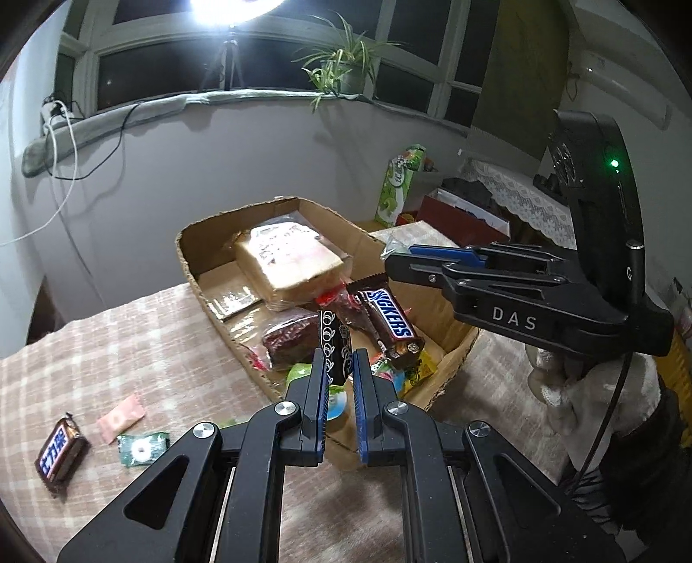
Operator: From this vantage point, how far off is the black patterned sachet at (334, 346)?
A: 107 millimeters B: 24 millimeters C: 226 millimeters D: 51 millimeters
Robot: A
Operator: From this vantage point, how far off is the spot at pixel (135, 286)?
A: 547 millimeters B: 125 millimeters C: 262 millimeters
Robot: A
Operator: From this vantage point, how far off is the spot at pixel (456, 162)?
A: 1039 millimeters B: 1684 millimeters C: 641 millimeters
Robot: A
Operator: From this vantage point, how far off is the spot at pixel (215, 419)?
A: 332 millimeters B: 232 millimeters C: 162 millimeters
Robot: C
Operator: From this vantage point, how far off is the spot at pixel (424, 102)?
A: 1602 millimeters B: 2431 millimeters
Robot: A
Operator: From this vantage point, how far off is the spot at pixel (481, 308)?
A: 46 millimeters B: 99 millimeters
Robot: B
